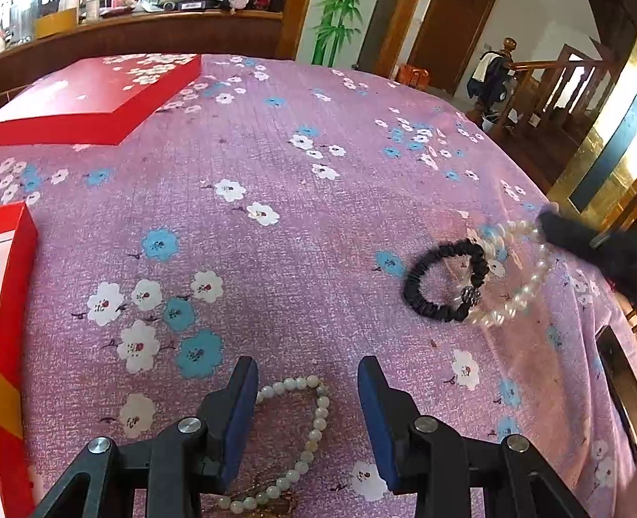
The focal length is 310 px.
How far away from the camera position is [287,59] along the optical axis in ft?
2.107

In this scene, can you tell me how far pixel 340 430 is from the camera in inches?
5.18

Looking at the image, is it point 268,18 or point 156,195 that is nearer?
point 156,195

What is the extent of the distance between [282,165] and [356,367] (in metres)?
0.181

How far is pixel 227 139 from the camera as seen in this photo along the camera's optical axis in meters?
0.274

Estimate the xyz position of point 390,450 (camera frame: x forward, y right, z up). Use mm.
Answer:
(67, 19, -48)

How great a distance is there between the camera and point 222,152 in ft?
0.844

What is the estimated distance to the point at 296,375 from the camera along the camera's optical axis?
5.76 inches

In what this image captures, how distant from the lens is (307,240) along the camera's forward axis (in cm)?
20.9

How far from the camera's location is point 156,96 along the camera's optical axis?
288mm

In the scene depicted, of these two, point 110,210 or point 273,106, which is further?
point 273,106

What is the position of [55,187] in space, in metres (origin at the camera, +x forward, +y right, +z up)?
(0.187, -0.217, 0.066)

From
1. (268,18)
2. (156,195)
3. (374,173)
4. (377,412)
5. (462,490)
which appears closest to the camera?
(462,490)

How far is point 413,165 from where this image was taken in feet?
1.082

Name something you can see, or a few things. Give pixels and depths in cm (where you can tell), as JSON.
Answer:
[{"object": "pink flowered tablecloth", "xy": [260, 173], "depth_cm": 24.8}, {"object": "pearl bracelet", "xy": [522, 285]}, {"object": "pale bead necklace", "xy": [306, 432]}]

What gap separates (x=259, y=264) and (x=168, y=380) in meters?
0.087

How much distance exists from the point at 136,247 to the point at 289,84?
0.361 meters

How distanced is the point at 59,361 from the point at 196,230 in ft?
0.388
